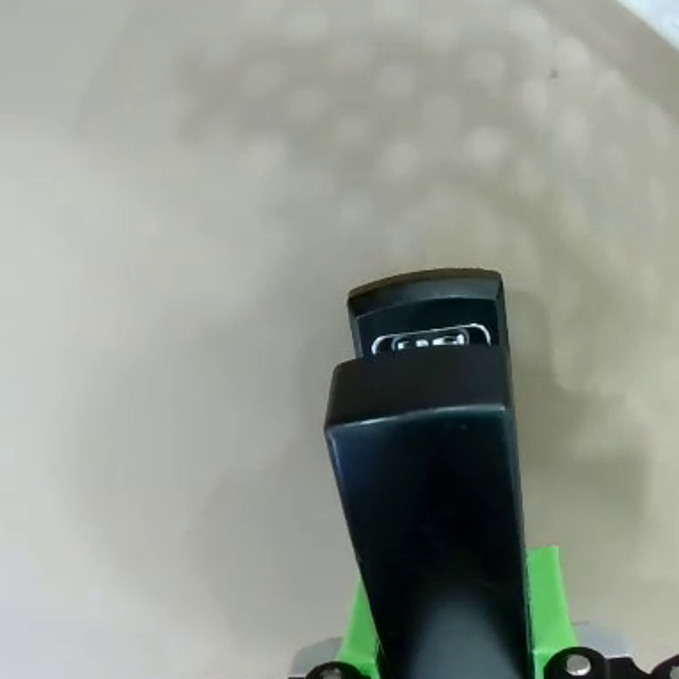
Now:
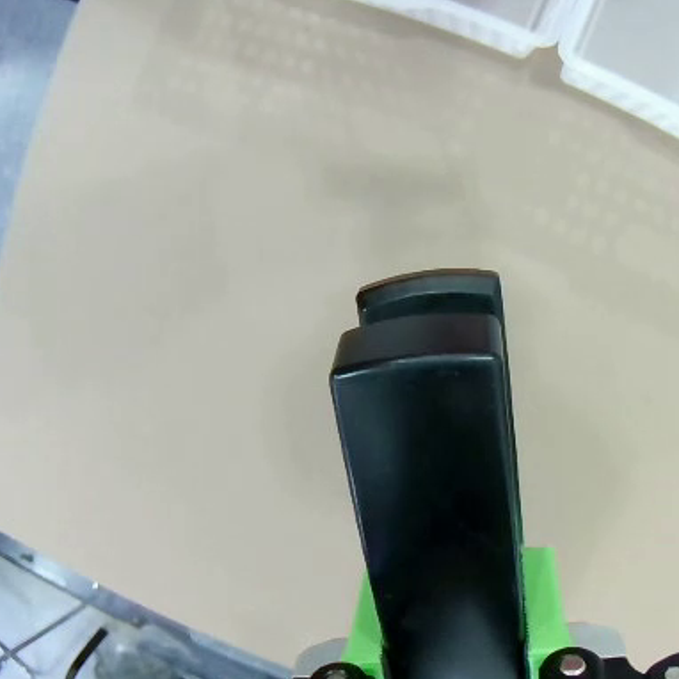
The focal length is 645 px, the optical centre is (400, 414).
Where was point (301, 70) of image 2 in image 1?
[515, 174]
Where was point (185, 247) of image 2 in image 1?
[157, 493]
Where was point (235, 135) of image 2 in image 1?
[313, 287]
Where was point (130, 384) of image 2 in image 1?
[39, 660]
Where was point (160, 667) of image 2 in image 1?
hidden
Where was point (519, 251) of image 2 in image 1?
out of view
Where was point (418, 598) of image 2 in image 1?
on the gripper
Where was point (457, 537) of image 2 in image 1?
on the gripper
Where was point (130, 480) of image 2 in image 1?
out of view
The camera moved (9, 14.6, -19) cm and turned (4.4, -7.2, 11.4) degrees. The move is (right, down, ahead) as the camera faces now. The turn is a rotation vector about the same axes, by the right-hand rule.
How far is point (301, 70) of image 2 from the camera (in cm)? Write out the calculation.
Same point in image 1: (515, 174)
Lens distortion: too large to triangulate
Depth ≈ 32.9 cm
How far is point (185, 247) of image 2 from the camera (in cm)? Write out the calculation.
Same point in image 1: (157, 493)
Lens distortion: too large to triangulate
Depth ≈ 36.4 cm
